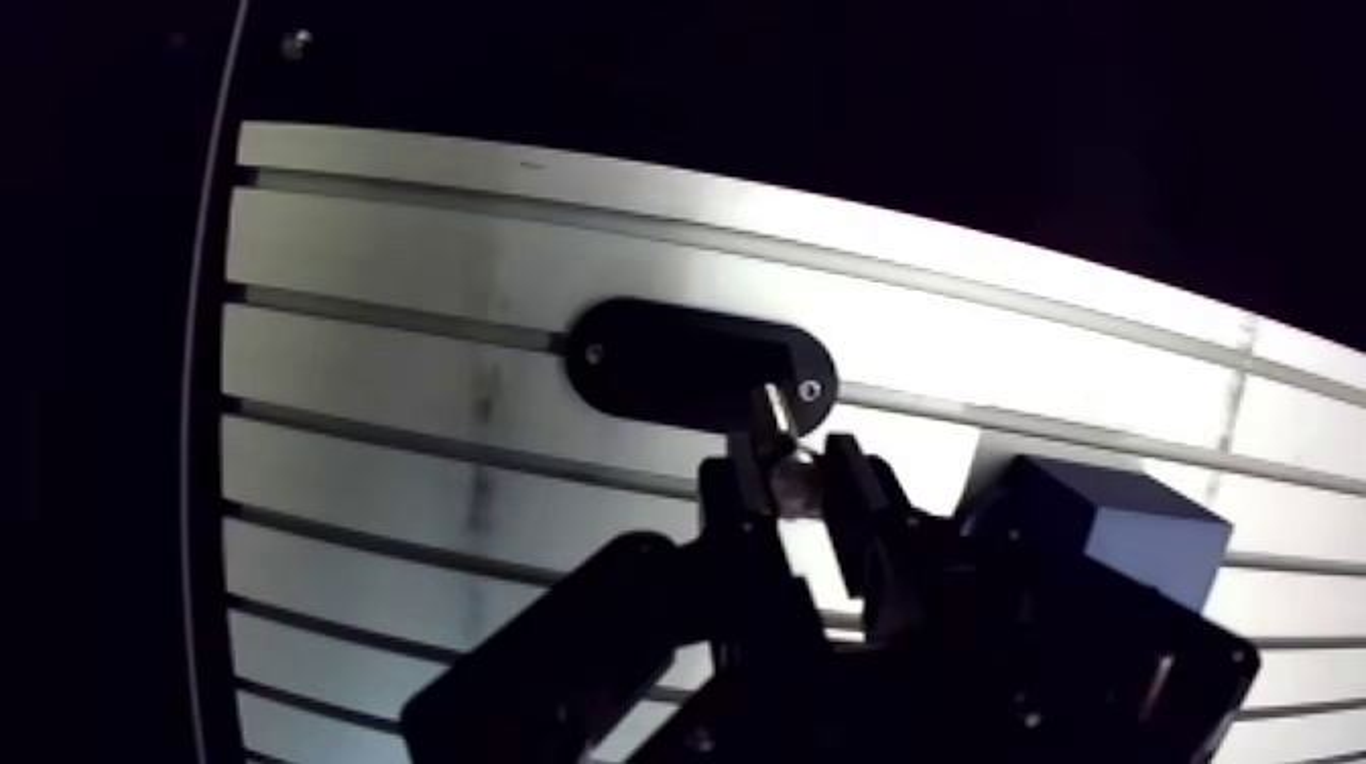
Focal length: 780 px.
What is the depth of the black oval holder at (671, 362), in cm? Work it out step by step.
Physical size ~ 4.5 cm
Edges: (687, 427), (707, 308)
Size in the image = sqrt((707 - 687)**2 + (427 - 308)**2) = 121 px
Depth = focal length * physical size / size in the image = 780 * 4.5 / 121 = 29.0 cm
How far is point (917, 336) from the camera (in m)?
0.30
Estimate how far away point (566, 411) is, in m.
0.31
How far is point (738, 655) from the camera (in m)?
0.10
